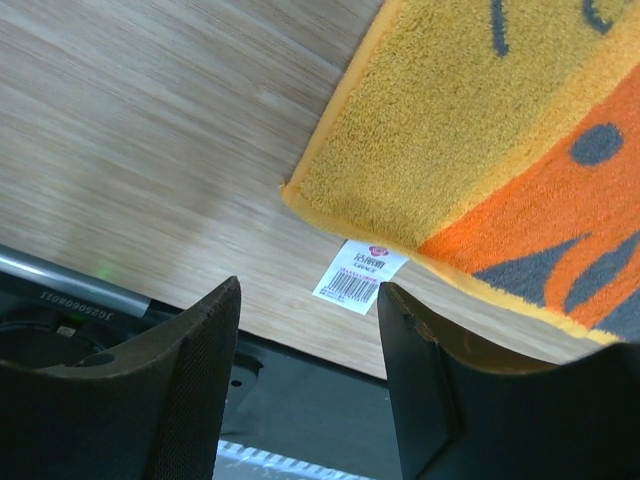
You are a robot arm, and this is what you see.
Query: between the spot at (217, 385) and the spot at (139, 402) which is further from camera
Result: Farther: the spot at (217, 385)
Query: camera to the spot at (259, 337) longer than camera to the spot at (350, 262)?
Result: Yes
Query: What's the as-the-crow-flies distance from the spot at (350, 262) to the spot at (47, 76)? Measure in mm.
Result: It's about 136 millimeters.
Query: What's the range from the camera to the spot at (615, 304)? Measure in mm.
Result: Depth: 199 millimeters.
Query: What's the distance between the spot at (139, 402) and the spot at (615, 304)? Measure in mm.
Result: Straight line: 226 millimeters.
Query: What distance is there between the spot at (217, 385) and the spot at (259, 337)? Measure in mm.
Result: Around 101 millimeters, point to point.
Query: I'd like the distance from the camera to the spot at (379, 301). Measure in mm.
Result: About 151 millimeters.
